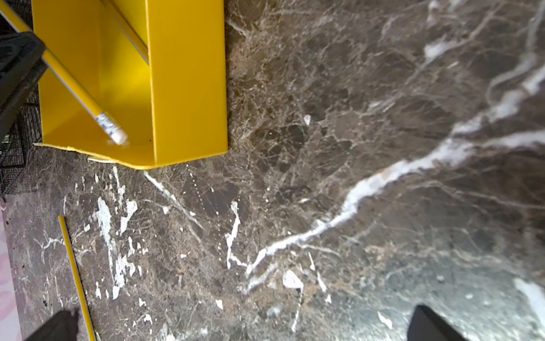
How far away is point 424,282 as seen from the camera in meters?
0.160

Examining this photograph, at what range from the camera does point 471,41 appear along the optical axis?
0.448ft

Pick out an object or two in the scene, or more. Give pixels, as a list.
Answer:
- pencil (14, 24)

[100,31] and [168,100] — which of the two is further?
[100,31]

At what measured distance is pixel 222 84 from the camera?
0.204 metres

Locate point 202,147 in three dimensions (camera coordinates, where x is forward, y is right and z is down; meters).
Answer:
(0.196, -0.044, -0.014)

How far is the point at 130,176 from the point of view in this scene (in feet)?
0.996

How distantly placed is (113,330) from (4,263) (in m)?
0.486

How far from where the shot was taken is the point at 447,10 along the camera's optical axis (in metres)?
0.139

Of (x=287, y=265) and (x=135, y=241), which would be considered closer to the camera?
(x=287, y=265)

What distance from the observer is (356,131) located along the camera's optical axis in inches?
6.65

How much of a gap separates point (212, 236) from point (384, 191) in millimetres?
131

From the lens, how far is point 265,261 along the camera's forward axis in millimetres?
215

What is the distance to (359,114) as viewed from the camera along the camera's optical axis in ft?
0.548

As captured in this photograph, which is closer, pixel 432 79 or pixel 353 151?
pixel 432 79

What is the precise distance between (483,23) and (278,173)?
117 millimetres

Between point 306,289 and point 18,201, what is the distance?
0.597 m

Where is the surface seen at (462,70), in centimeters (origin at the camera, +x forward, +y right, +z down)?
(14.0, 7.6, -3.8)
